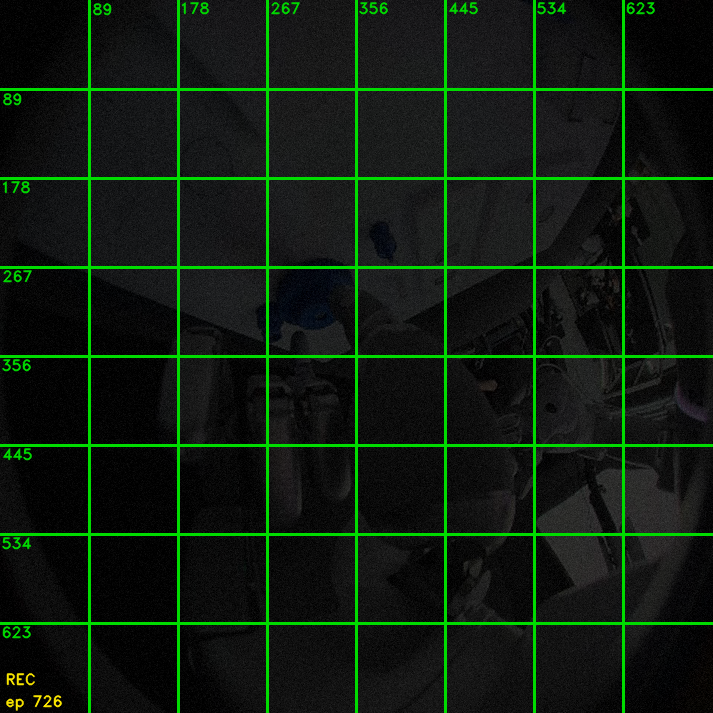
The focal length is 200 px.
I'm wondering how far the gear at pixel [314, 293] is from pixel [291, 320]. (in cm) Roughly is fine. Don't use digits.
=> three centimetres
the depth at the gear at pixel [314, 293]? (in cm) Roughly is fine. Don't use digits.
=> thirteen centimetres
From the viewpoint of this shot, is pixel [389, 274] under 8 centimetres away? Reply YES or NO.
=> NO
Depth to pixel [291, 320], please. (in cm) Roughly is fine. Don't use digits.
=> fifteen centimetres
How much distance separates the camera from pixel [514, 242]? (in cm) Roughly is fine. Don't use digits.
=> sixteen centimetres
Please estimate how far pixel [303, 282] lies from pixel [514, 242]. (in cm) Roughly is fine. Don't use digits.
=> twenty-two centimetres
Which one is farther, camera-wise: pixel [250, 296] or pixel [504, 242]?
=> pixel [504, 242]
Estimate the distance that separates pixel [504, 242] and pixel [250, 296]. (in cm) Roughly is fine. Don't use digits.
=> twenty-four centimetres
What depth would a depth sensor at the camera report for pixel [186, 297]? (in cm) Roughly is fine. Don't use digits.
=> ten centimetres
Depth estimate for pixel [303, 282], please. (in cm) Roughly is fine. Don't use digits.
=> thirteen centimetres
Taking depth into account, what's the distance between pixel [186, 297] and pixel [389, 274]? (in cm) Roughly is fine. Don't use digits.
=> sixteen centimetres
